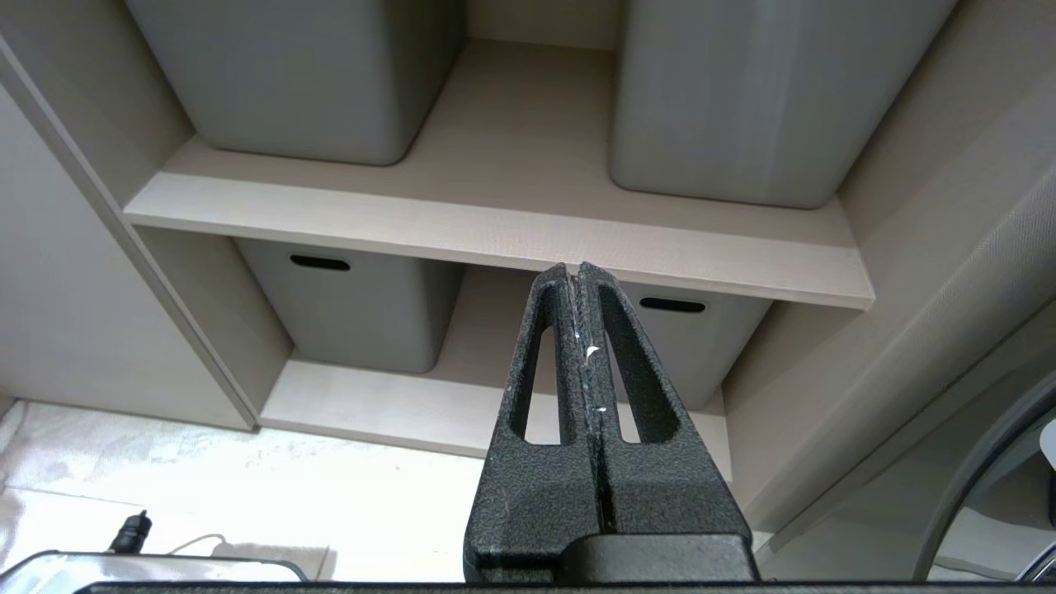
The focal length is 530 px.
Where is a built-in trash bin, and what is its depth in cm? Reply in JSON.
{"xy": [306, 79], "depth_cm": 49.2}
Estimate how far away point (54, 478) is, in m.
0.78
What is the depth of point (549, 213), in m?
0.53
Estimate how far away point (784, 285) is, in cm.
48.1
